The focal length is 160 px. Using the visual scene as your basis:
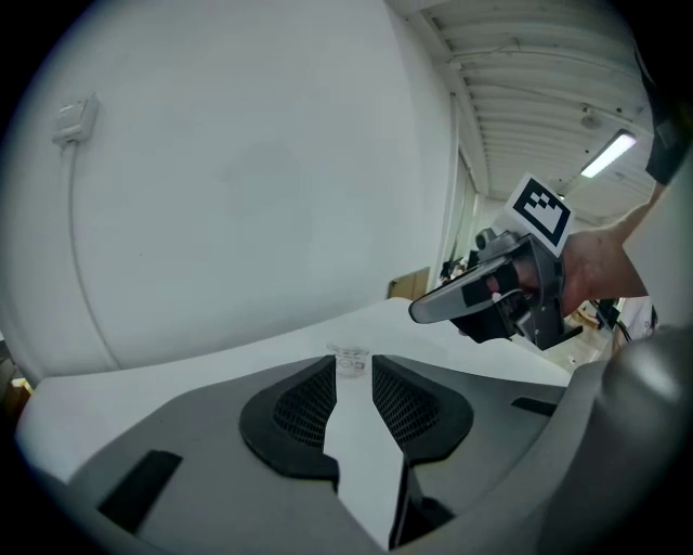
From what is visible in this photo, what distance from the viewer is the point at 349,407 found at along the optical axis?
0.209 meters

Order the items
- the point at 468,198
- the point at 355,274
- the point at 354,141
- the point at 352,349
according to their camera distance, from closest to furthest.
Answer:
1. the point at 352,349
2. the point at 354,141
3. the point at 355,274
4. the point at 468,198

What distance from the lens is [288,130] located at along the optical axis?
0.302 m

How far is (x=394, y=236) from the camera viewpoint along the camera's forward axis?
2.515 ft

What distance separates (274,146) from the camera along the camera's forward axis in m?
0.298

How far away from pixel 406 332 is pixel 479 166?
3649 mm

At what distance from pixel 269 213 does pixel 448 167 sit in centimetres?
153.9

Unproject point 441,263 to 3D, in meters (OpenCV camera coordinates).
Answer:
(0.880, -0.127, 1.440)

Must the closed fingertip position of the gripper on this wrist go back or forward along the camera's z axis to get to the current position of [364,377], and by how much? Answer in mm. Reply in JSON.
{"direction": "forward", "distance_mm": 153}

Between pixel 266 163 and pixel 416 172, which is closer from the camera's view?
pixel 266 163

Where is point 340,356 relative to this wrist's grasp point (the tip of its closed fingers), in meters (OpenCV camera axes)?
(-0.021, 0.068, 0.127)

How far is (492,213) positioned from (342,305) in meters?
5.535

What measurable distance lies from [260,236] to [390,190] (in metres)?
0.558

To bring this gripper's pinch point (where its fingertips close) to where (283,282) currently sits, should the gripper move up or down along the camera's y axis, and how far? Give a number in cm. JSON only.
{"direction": "up", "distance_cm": 3.9}

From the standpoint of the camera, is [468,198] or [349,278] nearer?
[349,278]

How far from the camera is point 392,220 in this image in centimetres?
71.8

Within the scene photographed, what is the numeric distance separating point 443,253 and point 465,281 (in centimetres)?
151.0

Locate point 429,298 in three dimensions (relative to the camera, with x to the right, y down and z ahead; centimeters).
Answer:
(7.7, 2.0, 14.6)

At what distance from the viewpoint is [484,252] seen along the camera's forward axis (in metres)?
0.158

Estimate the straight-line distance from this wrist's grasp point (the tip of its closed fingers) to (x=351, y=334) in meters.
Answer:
0.284

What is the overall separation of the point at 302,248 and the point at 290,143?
275 mm

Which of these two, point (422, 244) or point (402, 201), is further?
point (422, 244)

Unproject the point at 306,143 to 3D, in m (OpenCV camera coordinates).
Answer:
(-0.109, -0.345, 0.345)

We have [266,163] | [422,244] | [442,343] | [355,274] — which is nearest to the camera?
[266,163]

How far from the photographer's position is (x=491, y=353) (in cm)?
30.5

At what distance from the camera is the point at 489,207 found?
3661 millimetres

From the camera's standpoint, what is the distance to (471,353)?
31.4cm
